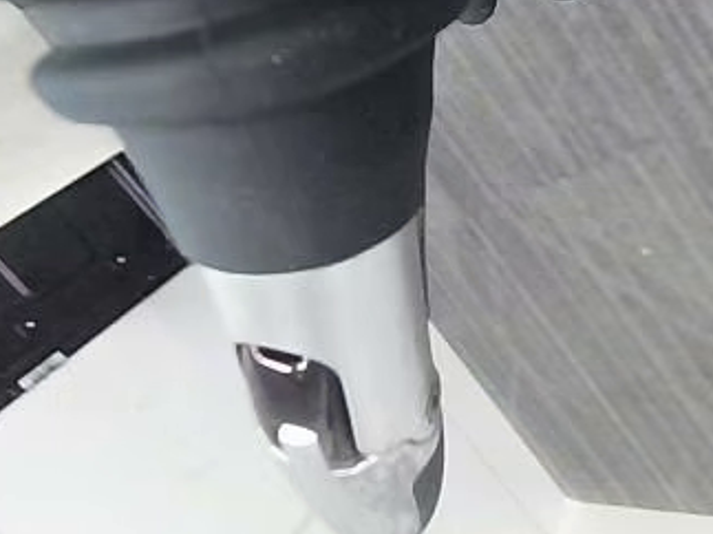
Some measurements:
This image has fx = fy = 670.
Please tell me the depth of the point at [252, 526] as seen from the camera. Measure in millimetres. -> 1096 millimetres
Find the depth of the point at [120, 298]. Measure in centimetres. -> 106.5 centimetres
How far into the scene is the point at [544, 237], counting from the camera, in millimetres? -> 1021 millimetres
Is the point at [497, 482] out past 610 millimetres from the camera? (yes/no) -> Yes
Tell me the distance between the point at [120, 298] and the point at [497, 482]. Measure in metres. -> 0.820 metres
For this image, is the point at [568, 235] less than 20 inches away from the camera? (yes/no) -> No
